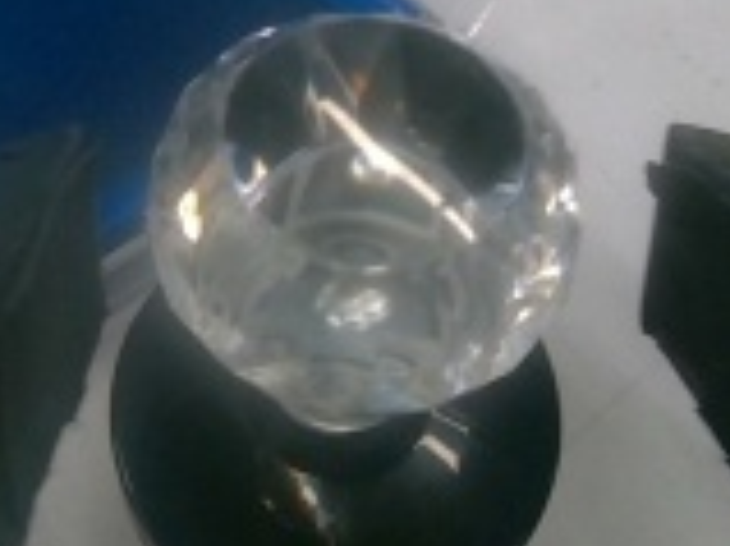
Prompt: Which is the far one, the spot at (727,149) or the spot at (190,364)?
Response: spot at (190,364)

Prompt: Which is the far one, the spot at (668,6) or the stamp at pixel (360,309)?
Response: spot at (668,6)

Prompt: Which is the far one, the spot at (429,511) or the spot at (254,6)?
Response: spot at (254,6)

